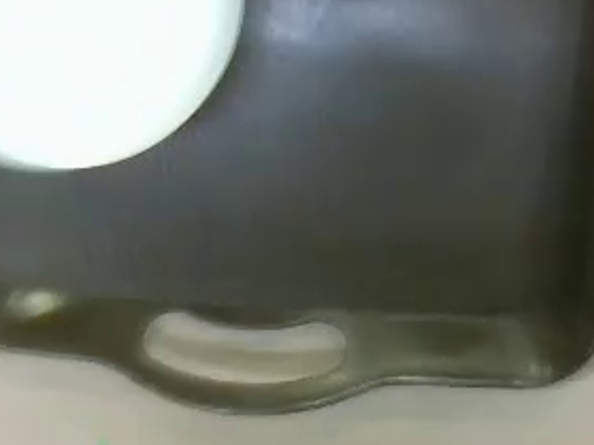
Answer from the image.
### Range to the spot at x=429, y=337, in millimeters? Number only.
306

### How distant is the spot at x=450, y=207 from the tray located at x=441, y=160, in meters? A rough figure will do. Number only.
0.02

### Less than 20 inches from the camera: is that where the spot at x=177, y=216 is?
Yes.

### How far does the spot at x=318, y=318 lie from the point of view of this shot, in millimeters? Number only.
315

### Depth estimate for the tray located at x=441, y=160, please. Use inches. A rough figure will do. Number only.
11

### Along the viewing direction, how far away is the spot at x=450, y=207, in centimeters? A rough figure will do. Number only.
30

